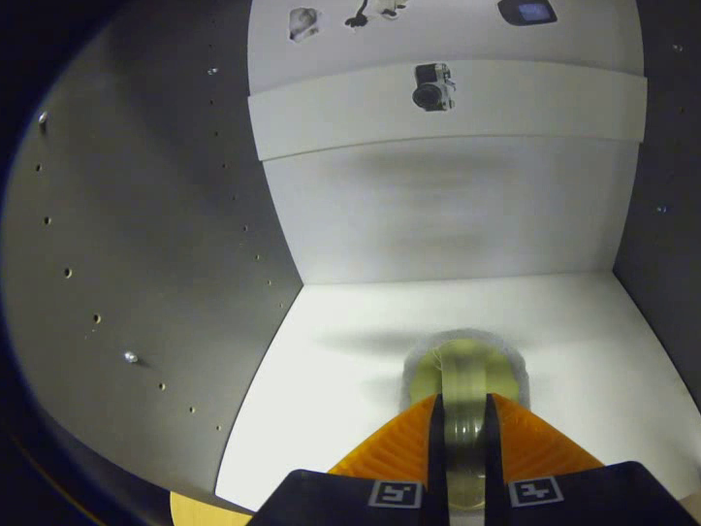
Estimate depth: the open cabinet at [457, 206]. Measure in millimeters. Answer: 257 millimeters
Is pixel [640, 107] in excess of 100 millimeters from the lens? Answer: yes
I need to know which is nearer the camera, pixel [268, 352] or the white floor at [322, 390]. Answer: the white floor at [322, 390]
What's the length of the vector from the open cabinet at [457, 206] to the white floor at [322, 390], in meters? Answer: 0.203 meters
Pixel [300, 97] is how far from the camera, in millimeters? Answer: 233 millimeters
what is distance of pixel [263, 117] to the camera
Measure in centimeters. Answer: 25.1 centimeters
